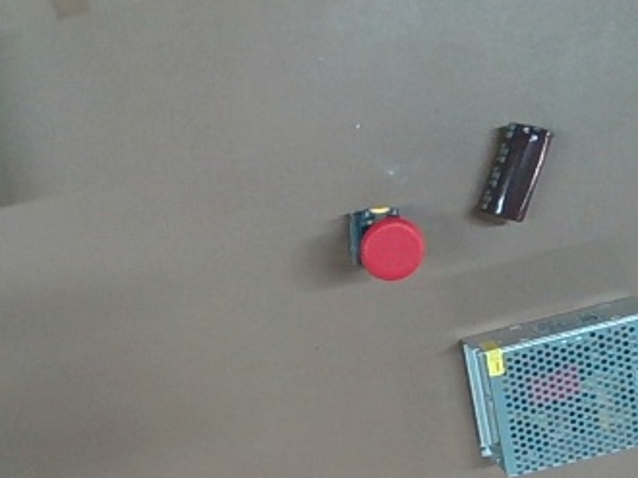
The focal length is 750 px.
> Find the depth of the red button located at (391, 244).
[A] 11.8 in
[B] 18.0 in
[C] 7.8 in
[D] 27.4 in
B
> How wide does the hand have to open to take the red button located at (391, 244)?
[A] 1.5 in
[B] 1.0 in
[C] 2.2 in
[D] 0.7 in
A
